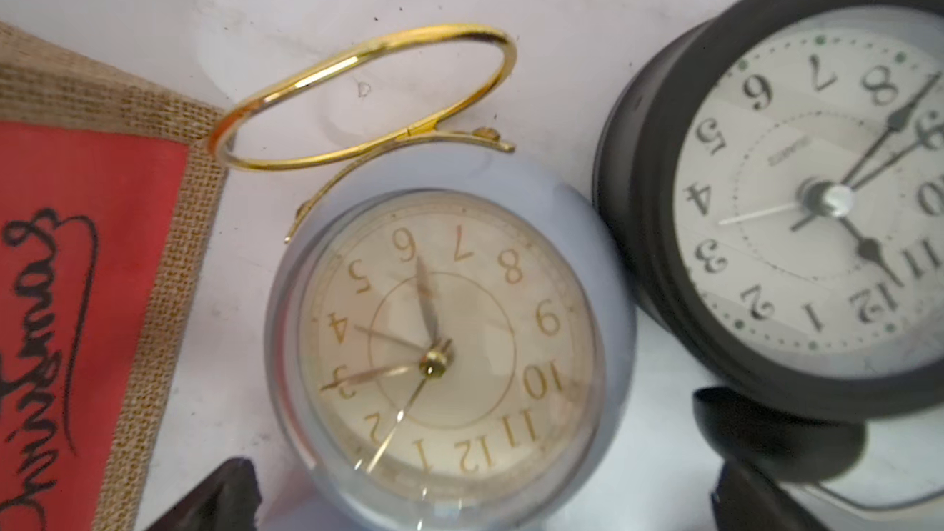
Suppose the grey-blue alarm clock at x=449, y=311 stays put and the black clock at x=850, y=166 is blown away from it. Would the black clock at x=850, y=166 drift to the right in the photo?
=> Yes
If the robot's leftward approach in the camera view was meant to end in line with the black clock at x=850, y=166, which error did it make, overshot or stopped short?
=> Overshot
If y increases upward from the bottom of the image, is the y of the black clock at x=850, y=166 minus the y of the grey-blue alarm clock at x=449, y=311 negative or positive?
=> Positive
